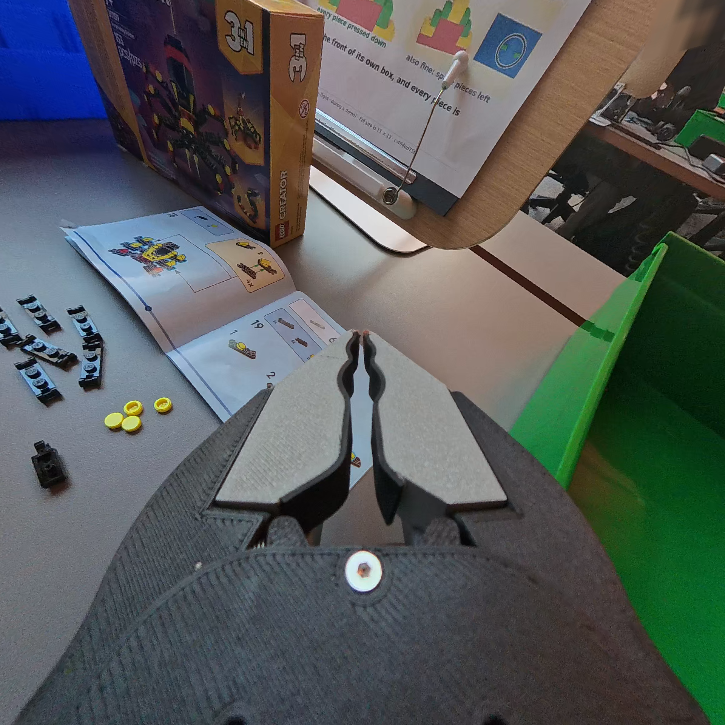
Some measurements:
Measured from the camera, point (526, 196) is 8.0 inches away.
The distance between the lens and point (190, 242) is 8.8 inches.
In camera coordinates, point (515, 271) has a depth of 13.6 inches.
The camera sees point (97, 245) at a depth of 8.0 inches.
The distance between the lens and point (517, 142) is 7.8 inches.
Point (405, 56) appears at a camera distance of 8.3 inches.
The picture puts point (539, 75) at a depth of 7.3 inches.
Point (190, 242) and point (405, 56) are 7.9 inches apart.
